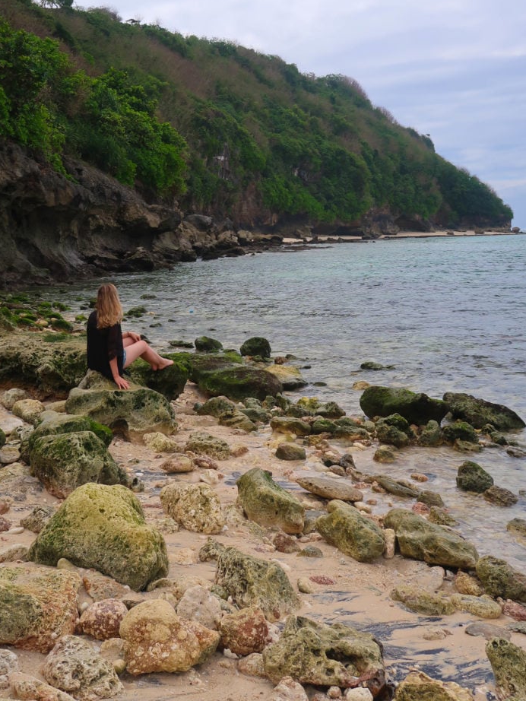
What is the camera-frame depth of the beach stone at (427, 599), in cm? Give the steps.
Edge pixels: (390, 593), (455, 610)
Physical size across the line of sight ≈ 39.5 cm
Size in the image = √((455 − 390)² + (610 − 593)²) = 67 px
Focal length ≈ 610 px
Distance from the camera = focal length × physical size / size in the image = 610 × 39.5 / 67 = 359.6 cm
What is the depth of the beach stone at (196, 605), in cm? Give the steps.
Edge pixels: (179, 599), (222, 614)
Physical size across the line of sight ≈ 21.0 cm
Size in the image = √((222 − 179)² + (614 − 599)²) = 46 px
Distance from the camera = focal length × physical size / size in the image = 610 × 21.0 / 46 = 278.5 cm
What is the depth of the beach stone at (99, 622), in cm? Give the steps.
Edge pixels: (78, 620), (122, 620)
Physical size across the line of sight ≈ 19.2 cm
Size in the image = 122 − 78 = 44 px
Distance from the camera = focal length × physical size / size in the image = 610 × 19.2 / 44 = 266.2 cm
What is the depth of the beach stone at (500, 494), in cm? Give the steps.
Edge pixels: (484, 490), (517, 503)
Physical size across the line of sight ≈ 31.7 cm
Size in the image = √((517 − 484)² + (503 − 490)²) = 35 px
Distance from the camera = focal length × physical size / size in the image = 610 × 31.7 / 35 = 552.5 cm
